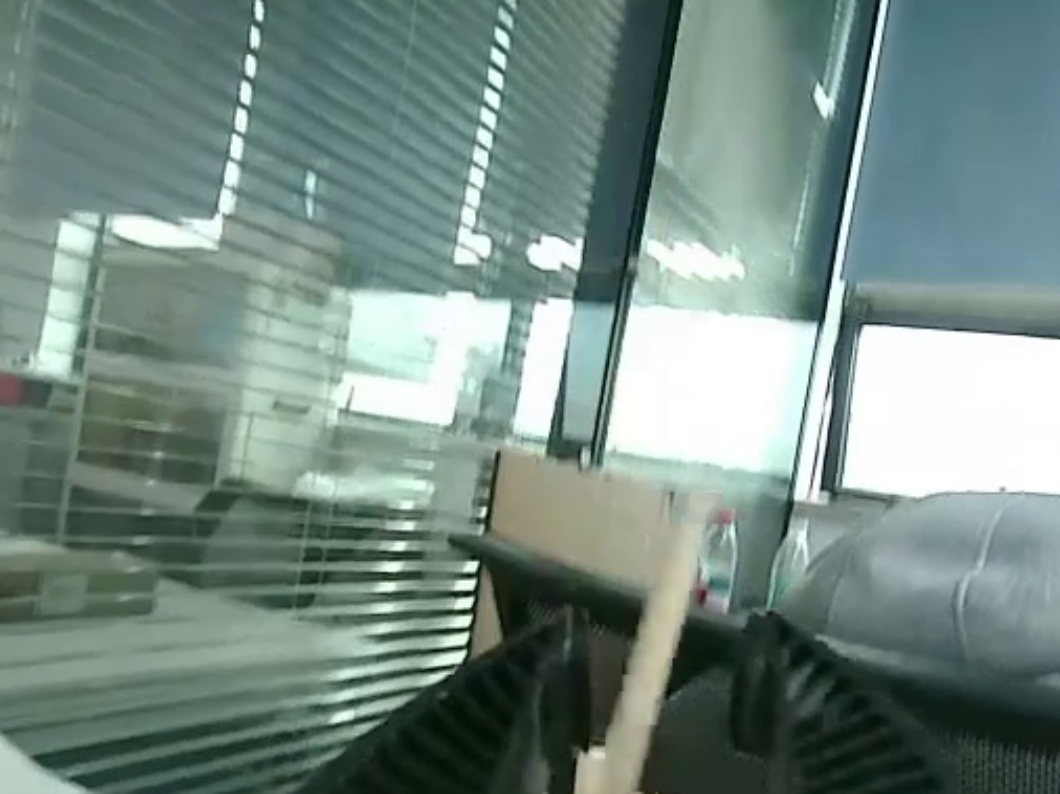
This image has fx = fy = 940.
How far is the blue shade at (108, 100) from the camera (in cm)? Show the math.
Actual size ~ 16.8 cm
Endpoints: (25, 99), (234, 103)
Size in the image = sqrt((234 - 25)**2 + (103 - 99)**2) = 209 px
Depth = focal length * actual size / size in the image = 940 * 16.8 / 209 = 75.6 cm
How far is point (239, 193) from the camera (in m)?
0.826
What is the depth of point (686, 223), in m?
1.508
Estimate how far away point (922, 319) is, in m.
2.317
